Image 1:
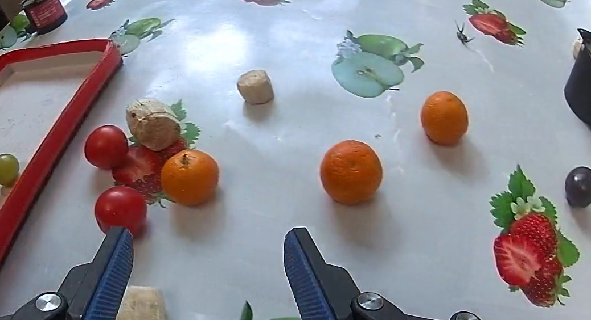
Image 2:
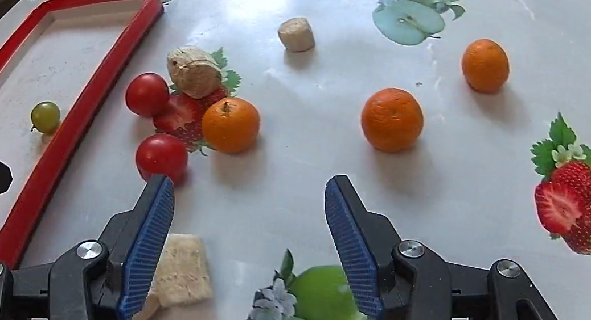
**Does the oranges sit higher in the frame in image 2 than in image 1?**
yes

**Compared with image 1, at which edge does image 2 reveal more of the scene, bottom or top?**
bottom

